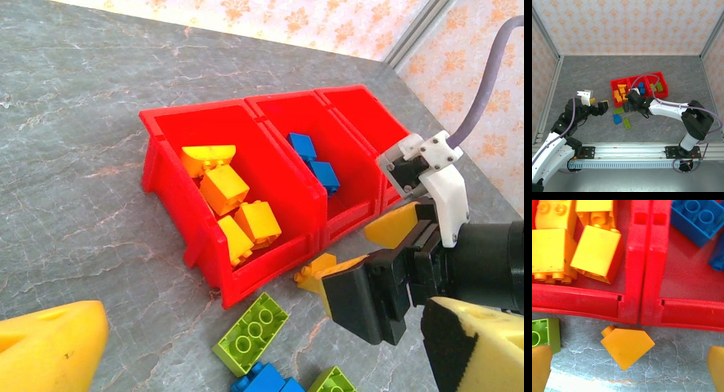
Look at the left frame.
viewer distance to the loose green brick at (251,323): 26.9 centimetres
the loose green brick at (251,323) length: 6.7 centimetres
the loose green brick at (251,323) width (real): 3.2 centimetres
